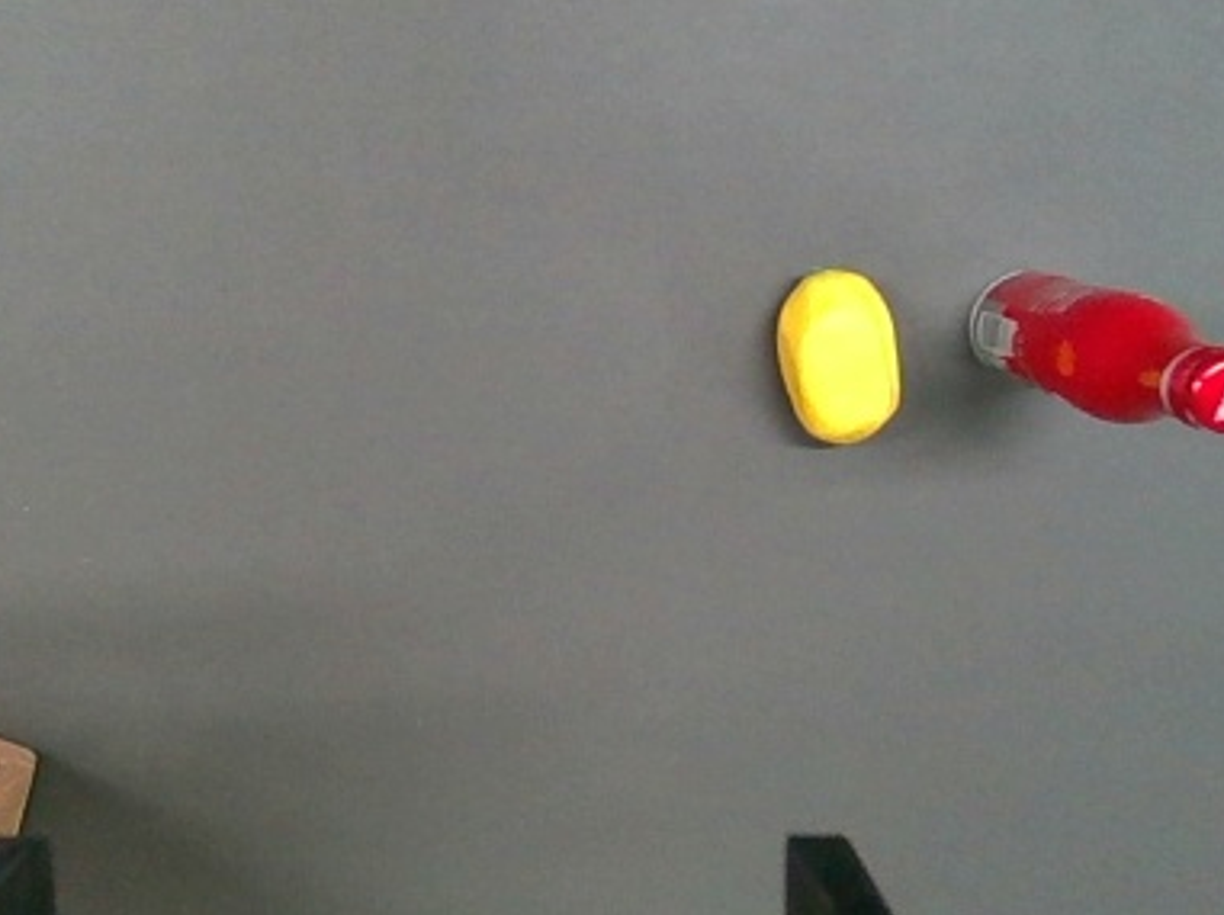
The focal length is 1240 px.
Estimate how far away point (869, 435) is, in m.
0.567
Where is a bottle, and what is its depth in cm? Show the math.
Pixel: (1122, 354)
Edge pixels: (1105, 419), (1135, 294)
Size in the image = √((1135 − 1105)² + (419 − 294)²) = 129 px
Real size ≈ 5.1 cm
Depth = focal length × real size / size in the image = 1240 × 5.1 / 129 = 49.0 cm
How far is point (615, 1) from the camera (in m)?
0.563
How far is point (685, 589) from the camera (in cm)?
61.9
